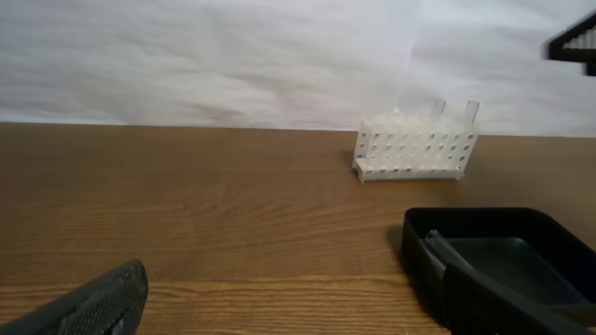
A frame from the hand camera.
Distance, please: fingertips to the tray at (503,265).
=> Approx. 35.2 centimetres
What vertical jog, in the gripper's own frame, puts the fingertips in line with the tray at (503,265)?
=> 17.7 centimetres down
